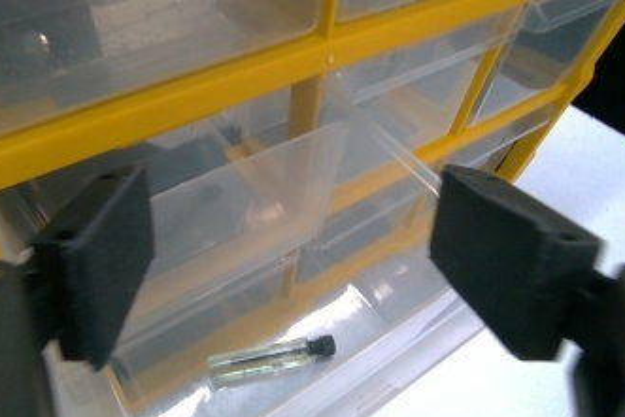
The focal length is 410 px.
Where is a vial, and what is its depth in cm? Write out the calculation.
Position in the image: (272, 357)
Opposite edges: (212, 372), (334, 345)
Apparent size = sqrt((334 - 212)**2 + (372 - 345)**2) = 125 px
Real size ~ 8.7 cm
Depth = focal length * real size / apparent size = 410 * 8.7 / 125 = 28.5 cm
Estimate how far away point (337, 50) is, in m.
0.145
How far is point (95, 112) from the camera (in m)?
0.114
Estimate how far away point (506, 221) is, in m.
0.084
